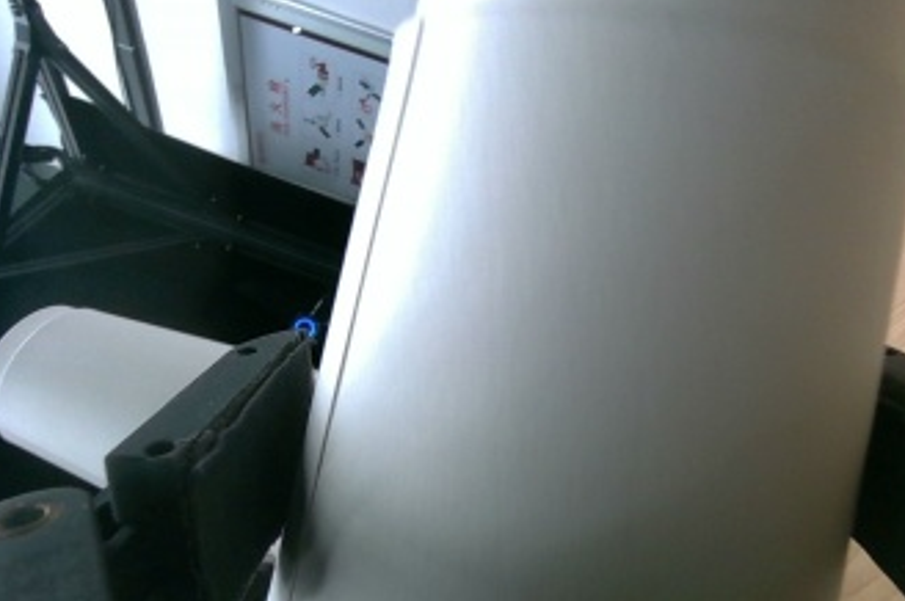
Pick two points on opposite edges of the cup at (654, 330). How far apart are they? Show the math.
True span ≈ 6.2 cm
Edge pixels: (343, 275), (878, 370)
Apparent span = sqrt((878 - 343)^2 + (370 - 275)^2) = 543 px
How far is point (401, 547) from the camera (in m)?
0.062
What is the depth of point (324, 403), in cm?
6.8
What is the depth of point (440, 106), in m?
0.060
